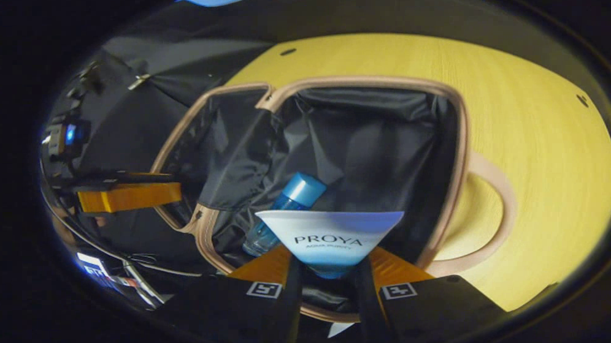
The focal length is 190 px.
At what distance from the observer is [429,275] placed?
0.070 m

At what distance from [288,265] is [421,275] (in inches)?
3.30

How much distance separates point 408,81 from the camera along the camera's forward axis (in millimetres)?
167

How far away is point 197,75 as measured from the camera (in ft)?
1.480

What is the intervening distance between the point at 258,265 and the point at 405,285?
8.9 cm

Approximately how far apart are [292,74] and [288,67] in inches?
2.11

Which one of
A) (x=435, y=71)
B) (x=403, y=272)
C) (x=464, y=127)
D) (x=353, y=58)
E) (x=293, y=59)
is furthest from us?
(x=293, y=59)

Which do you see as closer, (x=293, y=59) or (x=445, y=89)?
(x=445, y=89)

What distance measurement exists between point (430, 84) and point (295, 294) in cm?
25.2

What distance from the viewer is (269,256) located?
11.5 cm

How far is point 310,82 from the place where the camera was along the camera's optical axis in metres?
0.238

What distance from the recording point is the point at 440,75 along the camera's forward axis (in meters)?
0.233

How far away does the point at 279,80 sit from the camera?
0.394m

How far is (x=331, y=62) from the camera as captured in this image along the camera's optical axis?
1.136 feet

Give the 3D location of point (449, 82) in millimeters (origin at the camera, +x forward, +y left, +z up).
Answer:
(220, -260, 201)

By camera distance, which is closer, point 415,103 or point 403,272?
point 403,272

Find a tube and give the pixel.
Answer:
[330, 239]

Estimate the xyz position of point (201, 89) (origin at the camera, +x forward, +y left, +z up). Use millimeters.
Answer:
(529, 400, 351)
